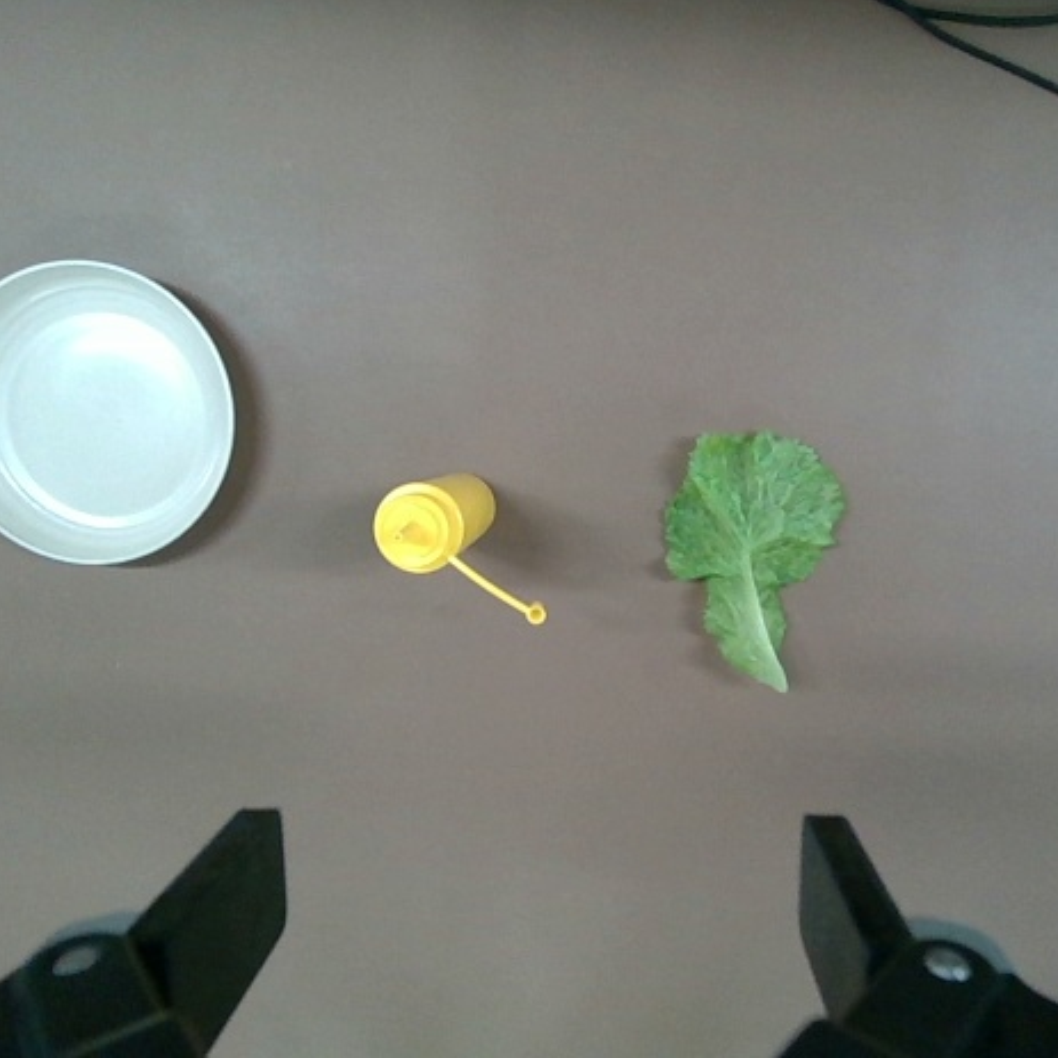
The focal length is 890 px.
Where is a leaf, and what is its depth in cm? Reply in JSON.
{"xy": [757, 508], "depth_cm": 58.7}
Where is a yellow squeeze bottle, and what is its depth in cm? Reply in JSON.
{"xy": [428, 522], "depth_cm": 45.6}
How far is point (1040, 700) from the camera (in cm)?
61.9
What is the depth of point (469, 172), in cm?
58.3
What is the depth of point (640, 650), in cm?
61.8
